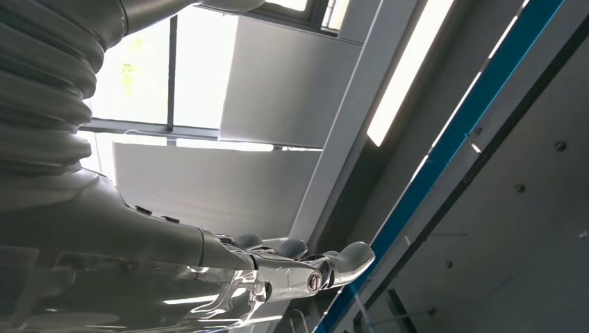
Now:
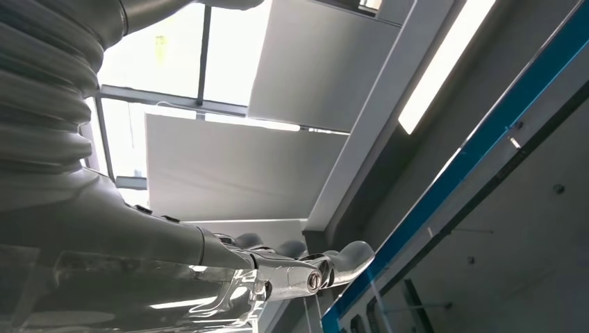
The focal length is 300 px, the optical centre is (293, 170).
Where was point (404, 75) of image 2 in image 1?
[369, 91]
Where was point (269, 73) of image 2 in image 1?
[238, 95]
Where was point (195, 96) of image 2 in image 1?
[165, 122]
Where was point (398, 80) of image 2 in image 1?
[364, 96]
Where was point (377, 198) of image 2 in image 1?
[354, 211]
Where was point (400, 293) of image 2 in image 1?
[385, 304]
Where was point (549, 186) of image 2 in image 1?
[511, 187]
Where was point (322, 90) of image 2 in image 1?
[292, 109]
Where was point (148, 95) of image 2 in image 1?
[117, 124]
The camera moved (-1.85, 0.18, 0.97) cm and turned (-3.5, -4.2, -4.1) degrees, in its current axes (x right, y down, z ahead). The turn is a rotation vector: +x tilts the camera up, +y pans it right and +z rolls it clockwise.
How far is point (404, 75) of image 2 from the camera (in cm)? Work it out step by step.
In image 1: (369, 91)
Lens distortion: small
Corrected for the turn = (369, 91) rotated by (3.5, 4.2, 4.1) degrees = (401, 76)
Disparity in x = 401 − 404 = -3 px, too small to triangulate
Depth ≈ 235.4 cm
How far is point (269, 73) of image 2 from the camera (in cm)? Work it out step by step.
In image 1: (238, 95)
Lens distortion: small
Corrected for the turn = (238, 95) rotated by (3.5, 4.2, 4.1) degrees = (266, 73)
Disparity in x = 266 − 269 = -3 px, too small to triangulate
Depth ≈ 204.7 cm
